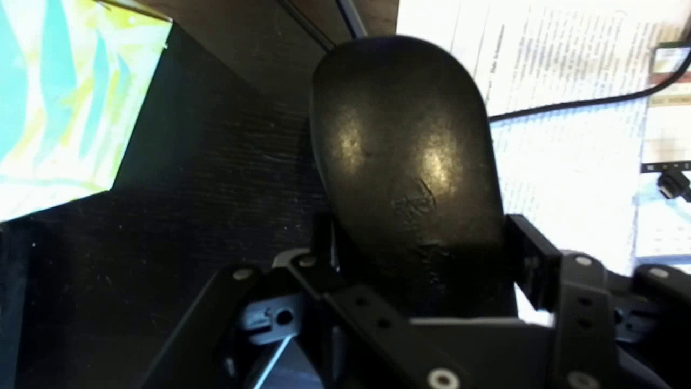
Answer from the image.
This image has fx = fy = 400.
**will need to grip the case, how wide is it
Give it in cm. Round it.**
7 centimeters

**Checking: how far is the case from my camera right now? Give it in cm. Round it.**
15 centimeters

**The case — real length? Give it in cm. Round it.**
11 centimeters

